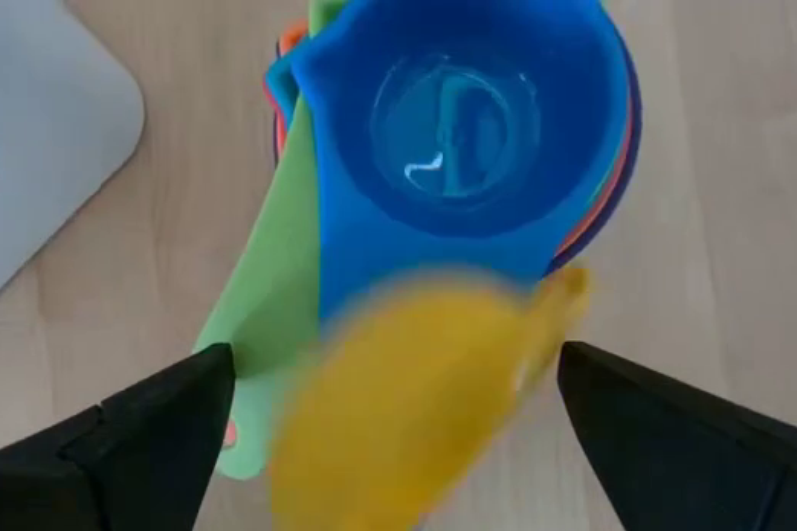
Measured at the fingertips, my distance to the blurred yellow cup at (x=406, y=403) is 0.8 in.
